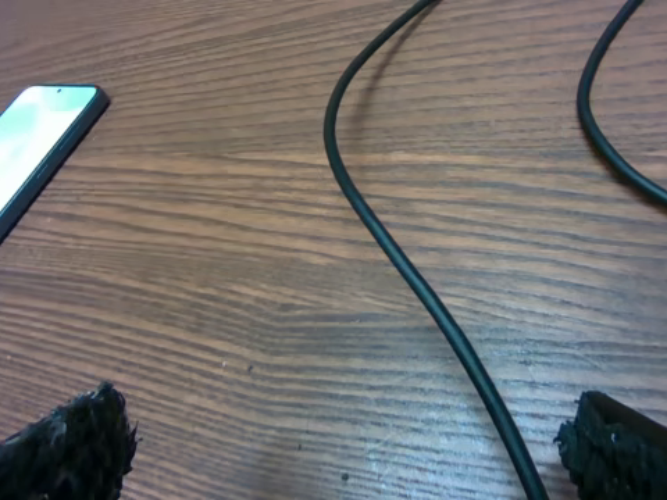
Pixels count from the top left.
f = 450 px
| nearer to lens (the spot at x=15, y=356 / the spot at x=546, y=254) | The spot at x=546, y=254 |
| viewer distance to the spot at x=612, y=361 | 12.5 cm |
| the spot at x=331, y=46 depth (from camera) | 24.4 cm |
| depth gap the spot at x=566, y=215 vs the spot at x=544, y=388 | 2.5 cm |
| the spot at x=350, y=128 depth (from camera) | 20.6 cm |
